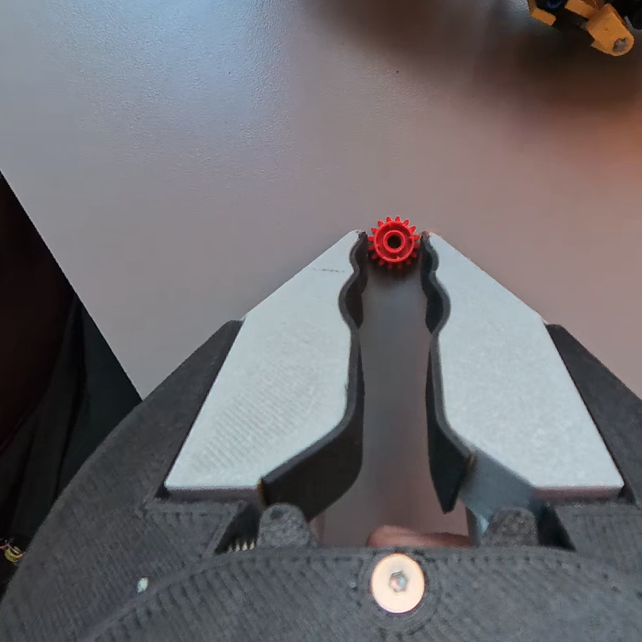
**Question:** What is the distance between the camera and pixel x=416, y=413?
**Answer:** It's roughly 15.3 cm from the lens.

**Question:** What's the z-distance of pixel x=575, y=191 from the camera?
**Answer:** Somewhere near 14.2 cm.

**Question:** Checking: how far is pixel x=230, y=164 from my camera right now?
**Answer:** It's about 15.8 cm away.

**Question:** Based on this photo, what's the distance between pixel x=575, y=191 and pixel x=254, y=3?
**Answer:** Around 13.4 cm, point to point.

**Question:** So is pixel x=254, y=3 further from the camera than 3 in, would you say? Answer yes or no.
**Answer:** yes

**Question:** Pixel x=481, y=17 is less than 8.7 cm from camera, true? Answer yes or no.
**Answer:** no

